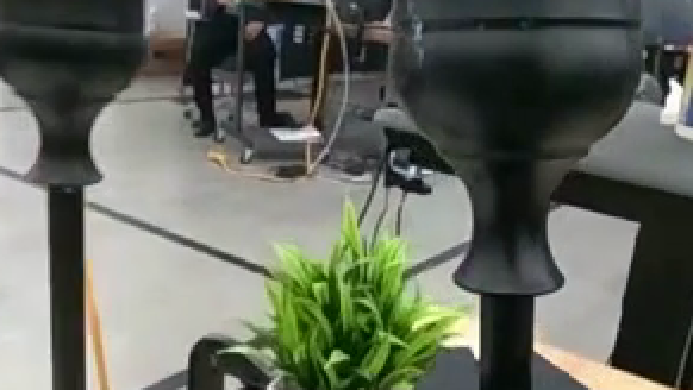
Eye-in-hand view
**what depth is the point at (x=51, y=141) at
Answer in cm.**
13

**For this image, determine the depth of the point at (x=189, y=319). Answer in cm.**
258

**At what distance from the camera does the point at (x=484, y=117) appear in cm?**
8

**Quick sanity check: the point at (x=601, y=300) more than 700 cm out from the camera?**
No.

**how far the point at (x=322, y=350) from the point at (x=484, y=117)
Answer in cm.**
36

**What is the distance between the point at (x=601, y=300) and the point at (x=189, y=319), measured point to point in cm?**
147

